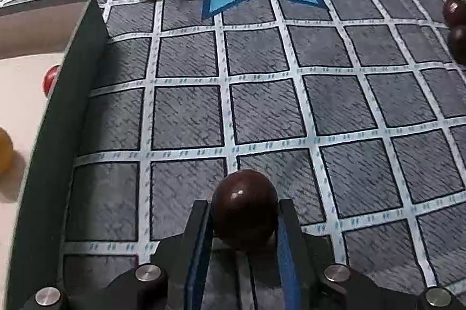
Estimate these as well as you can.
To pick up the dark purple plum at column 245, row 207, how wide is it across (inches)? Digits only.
0.9

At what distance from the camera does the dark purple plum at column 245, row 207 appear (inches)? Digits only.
4.3

